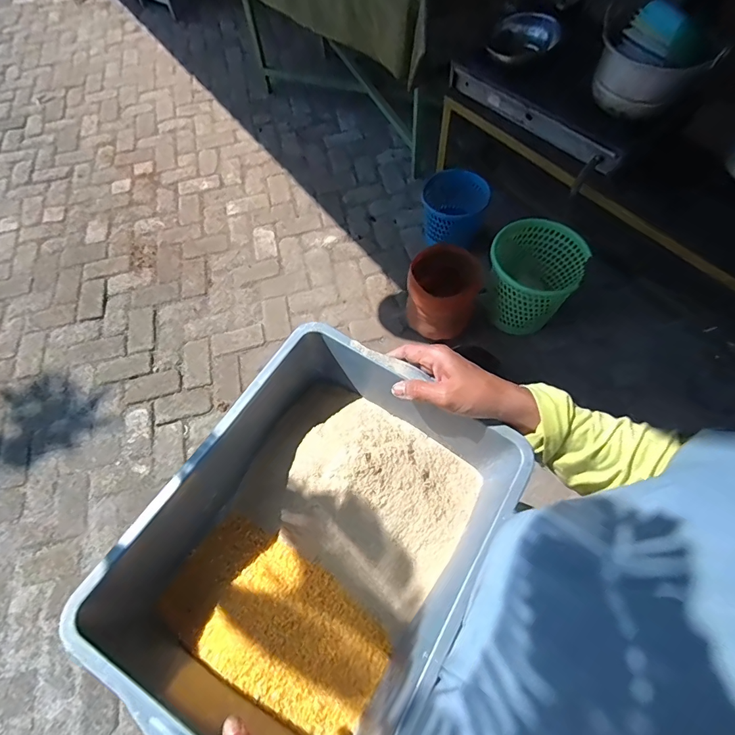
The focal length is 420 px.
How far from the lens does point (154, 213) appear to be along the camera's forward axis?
1985 millimetres

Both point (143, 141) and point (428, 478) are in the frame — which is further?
point (143, 141)

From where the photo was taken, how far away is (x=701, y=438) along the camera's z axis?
323 mm

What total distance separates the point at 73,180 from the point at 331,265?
1441mm

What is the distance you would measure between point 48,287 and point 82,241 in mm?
263

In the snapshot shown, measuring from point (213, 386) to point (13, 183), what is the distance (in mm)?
1643

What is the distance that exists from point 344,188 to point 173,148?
99.5cm

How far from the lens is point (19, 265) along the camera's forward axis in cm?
184.6

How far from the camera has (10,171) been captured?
212.1 centimetres

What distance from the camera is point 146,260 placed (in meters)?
1.83

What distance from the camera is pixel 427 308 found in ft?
4.60

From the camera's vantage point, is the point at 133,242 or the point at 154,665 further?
the point at 133,242

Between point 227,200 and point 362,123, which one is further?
point 362,123

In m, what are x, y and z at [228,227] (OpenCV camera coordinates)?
(-0.638, -0.644, 1.914)

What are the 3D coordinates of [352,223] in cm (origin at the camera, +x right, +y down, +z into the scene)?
(-7.2, -66.9, 193.5)

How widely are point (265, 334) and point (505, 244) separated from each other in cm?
96.2

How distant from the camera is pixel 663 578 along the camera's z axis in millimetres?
212

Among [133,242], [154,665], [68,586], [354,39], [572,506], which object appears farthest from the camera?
[133,242]

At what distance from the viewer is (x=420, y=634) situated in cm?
36.3

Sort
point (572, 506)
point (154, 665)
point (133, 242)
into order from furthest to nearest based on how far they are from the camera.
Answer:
point (133, 242)
point (154, 665)
point (572, 506)

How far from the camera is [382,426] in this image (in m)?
0.47

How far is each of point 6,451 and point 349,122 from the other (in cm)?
212.2

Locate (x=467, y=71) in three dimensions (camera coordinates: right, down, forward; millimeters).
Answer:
(325, -960, 1352)
